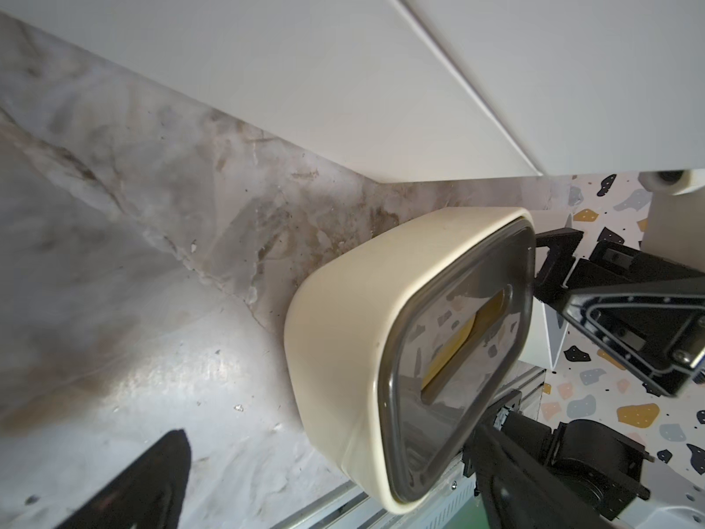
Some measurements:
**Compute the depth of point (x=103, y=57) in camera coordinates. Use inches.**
Maybe 3.8 in.

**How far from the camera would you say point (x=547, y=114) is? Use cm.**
Close to 9.0 cm.

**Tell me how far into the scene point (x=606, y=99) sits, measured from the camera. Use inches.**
3.1 in, roughly.

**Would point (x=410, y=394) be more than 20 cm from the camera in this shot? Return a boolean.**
False

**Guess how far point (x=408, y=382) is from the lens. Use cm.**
Close to 12.9 cm.

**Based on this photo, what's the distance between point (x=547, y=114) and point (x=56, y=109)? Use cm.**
About 14.8 cm, straight-line.

